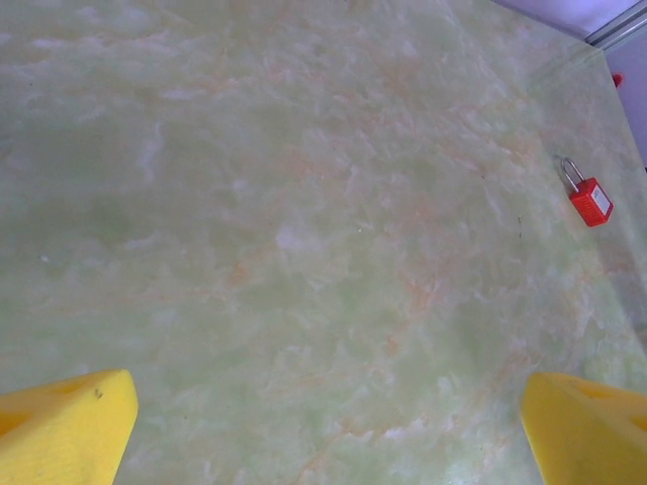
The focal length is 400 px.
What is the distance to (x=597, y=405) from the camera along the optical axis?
0.072 meters

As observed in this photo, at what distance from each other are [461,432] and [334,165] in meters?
0.223

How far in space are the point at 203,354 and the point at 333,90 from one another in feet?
0.742

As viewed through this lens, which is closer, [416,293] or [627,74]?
[416,293]

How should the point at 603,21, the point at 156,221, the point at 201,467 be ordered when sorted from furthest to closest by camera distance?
the point at 603,21 → the point at 156,221 → the point at 201,467

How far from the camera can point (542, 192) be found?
0.441 m

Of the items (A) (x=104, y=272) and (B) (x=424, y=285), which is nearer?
(A) (x=104, y=272)

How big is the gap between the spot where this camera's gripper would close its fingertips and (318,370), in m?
0.166

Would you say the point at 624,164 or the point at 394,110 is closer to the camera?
the point at 394,110

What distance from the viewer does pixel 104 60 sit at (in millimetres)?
238

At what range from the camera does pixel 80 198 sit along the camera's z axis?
0.692 ft

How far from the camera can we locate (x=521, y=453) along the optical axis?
1.050 feet

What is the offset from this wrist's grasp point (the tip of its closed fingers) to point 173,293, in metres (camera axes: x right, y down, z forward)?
(-0.085, -0.001, 0.126)

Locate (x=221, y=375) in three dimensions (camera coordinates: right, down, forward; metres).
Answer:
(-0.057, 0.075, 0.223)

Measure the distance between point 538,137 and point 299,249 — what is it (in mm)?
362

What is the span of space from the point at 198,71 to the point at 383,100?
0.162 m

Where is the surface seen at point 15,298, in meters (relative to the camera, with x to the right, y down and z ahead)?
(-0.146, 0.027, 0.186)

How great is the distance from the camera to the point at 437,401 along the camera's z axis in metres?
0.292

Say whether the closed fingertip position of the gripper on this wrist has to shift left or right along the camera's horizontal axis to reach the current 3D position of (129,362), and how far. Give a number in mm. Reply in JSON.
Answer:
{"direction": "left", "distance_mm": 100}

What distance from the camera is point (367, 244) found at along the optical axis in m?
0.299

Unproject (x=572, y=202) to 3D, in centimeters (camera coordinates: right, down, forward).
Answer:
(29.5, -4.7, 46.7)

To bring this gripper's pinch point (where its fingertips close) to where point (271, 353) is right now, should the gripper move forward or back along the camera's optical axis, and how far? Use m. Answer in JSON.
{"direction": "forward", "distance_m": 0.145}

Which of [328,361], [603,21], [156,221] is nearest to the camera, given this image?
[156,221]

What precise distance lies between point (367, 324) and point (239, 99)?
0.182 m

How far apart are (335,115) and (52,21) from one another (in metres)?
0.191

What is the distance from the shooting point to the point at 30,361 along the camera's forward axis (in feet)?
0.600

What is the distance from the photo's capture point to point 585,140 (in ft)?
1.745
